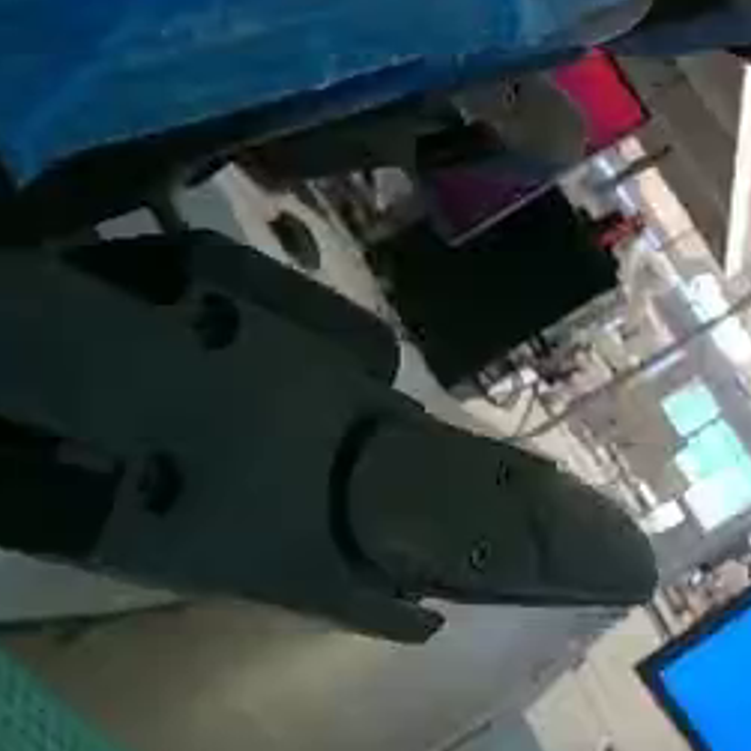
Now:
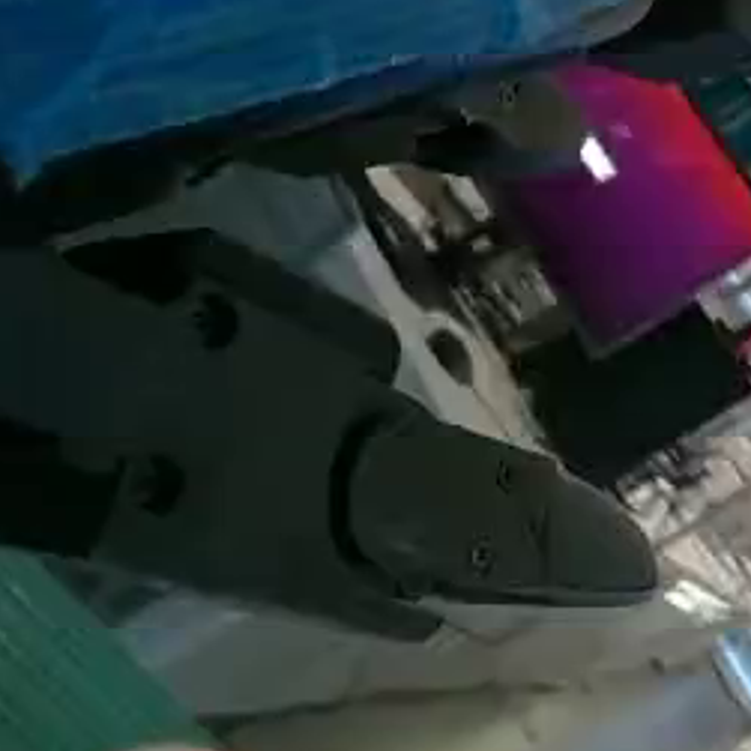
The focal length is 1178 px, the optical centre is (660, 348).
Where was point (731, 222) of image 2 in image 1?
[593, 106]
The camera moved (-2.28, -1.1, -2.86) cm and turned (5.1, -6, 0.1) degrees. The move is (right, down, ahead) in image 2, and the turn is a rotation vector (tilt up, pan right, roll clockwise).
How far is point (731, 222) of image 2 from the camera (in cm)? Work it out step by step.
Same point in image 1: (593, 106)
Lens distortion: small
Corrected for the turn = (593, 106) rotated by (-5.1, 6, -0.1) degrees = (716, 214)
Parallax in x = 716 − 731 = -15 px
Pixels from centre = 716 − 660 = 56 px
Depth = (focal length × move right − pixels from centre × move ahead) ÷ parallax = (1178 × (-2.28) − 56 × (-2.86)) ÷ (-15) = (-2685.84 − (-160.16)) ÷ (-15) = -2525.68 ÷ (-15) = 168.4 cm
